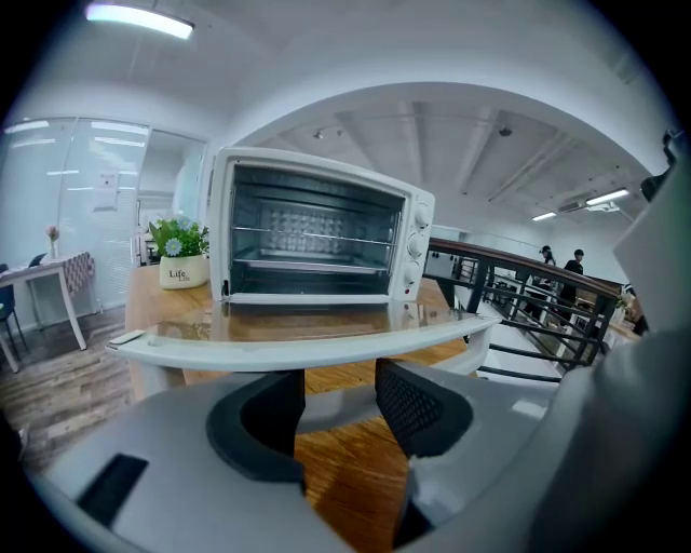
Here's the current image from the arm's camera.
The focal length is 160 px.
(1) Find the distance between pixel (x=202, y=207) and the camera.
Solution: about 198 centimeters
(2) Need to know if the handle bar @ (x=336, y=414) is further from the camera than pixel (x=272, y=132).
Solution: no
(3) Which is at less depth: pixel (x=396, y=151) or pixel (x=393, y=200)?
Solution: pixel (x=393, y=200)
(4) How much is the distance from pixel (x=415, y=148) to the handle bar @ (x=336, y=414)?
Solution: about 462 centimeters
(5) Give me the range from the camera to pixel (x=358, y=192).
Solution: about 30 centimeters
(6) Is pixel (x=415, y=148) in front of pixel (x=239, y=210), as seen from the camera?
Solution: no
